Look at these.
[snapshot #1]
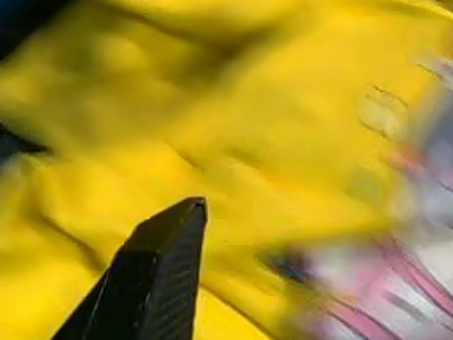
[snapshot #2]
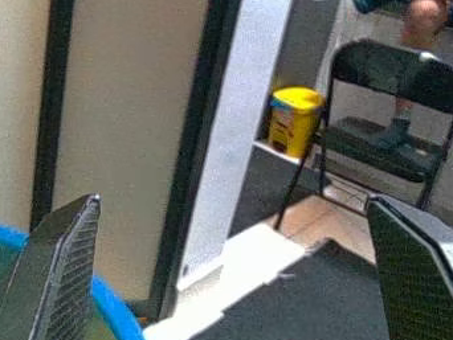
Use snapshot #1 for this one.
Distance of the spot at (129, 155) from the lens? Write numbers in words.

twenty-one centimetres

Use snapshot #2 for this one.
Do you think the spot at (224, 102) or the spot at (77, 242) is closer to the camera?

the spot at (77, 242)

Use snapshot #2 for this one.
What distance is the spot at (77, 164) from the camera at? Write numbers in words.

ninety-nine centimetres

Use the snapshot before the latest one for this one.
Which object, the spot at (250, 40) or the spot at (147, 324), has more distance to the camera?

the spot at (250, 40)

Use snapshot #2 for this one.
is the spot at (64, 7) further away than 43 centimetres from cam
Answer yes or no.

yes

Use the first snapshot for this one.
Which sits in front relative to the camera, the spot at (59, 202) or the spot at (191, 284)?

the spot at (191, 284)

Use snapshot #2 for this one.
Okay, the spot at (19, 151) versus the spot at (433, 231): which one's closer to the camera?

the spot at (433, 231)

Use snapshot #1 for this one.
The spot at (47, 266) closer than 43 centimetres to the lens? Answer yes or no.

yes

